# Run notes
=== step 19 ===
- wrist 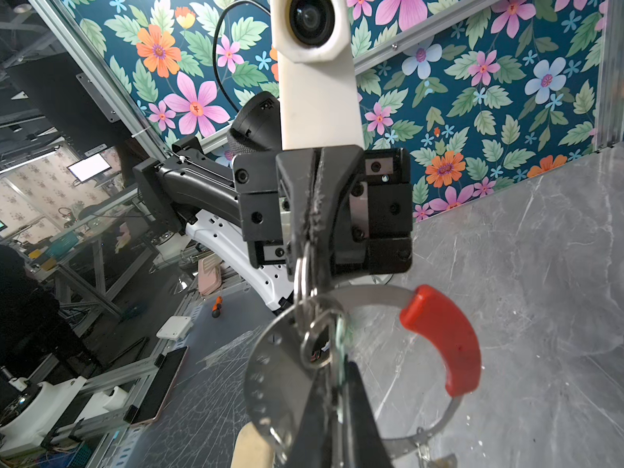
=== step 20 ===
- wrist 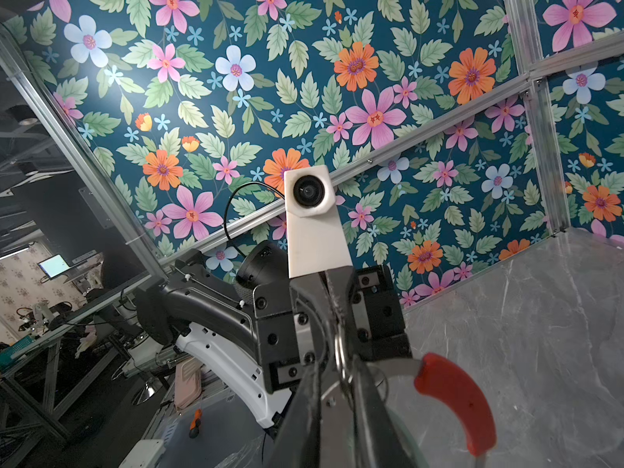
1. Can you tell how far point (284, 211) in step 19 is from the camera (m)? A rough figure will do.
That's 0.14 metres.
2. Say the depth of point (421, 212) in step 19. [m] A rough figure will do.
Looks like 0.74 metres.
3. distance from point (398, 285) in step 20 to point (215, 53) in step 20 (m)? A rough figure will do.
I'd say 0.72 metres.
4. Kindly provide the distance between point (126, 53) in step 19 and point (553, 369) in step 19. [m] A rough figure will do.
Just about 0.92 metres.
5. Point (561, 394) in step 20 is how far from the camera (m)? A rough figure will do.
It's 0.37 metres away.
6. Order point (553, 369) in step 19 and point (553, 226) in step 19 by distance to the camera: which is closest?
Point (553, 369) in step 19.
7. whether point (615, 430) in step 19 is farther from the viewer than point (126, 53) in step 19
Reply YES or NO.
NO
